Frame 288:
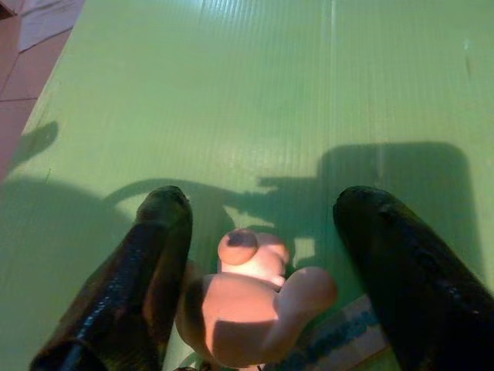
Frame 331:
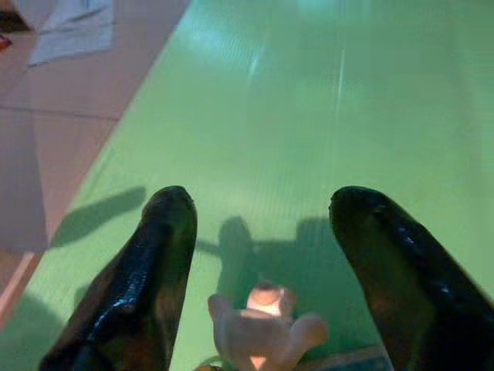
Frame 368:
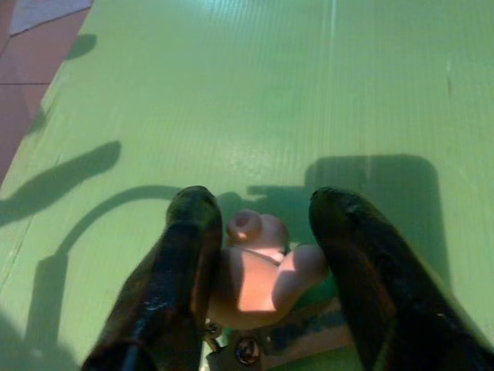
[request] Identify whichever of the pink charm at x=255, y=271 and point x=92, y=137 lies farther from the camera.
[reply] Point x=92, y=137 is the farther one.
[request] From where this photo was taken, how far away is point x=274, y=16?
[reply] That's 6.2 in.
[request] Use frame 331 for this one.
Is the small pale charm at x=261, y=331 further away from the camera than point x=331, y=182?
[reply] No
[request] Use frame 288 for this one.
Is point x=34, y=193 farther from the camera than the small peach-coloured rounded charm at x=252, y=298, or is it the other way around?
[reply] point x=34, y=193
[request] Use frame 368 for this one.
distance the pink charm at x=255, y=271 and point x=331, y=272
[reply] Around 0.9 in.
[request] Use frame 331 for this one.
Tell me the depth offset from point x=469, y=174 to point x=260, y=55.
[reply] About 2.7 in further away.
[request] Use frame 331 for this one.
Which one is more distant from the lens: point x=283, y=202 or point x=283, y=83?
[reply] Farther: point x=283, y=83
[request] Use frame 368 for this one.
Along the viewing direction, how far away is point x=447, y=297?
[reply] Looks like 2.5 in.
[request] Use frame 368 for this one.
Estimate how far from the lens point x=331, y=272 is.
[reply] 3.8 in, roughly.
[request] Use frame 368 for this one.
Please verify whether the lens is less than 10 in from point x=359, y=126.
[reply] Yes
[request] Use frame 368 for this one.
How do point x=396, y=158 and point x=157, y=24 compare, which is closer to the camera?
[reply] Point x=396, y=158 is closest.
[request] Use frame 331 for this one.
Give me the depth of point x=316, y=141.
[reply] 7.5 in, roughly.
